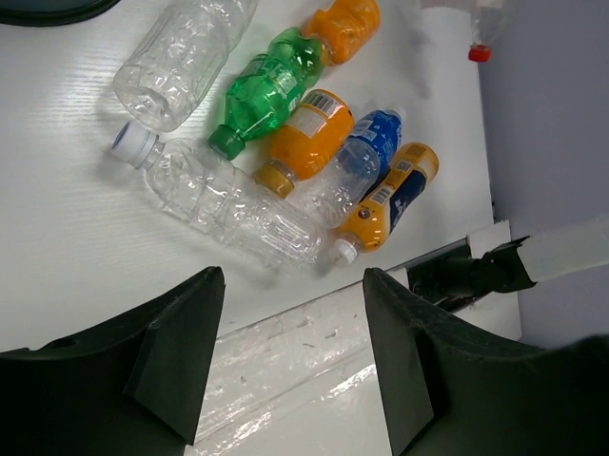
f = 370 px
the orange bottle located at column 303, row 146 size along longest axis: 12 centimeters.
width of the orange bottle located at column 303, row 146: 6 centimeters.
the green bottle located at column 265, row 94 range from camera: 34 centimeters.
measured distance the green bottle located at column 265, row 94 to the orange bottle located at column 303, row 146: 6 centimeters.
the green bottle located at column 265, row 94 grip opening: 6 centimeters.
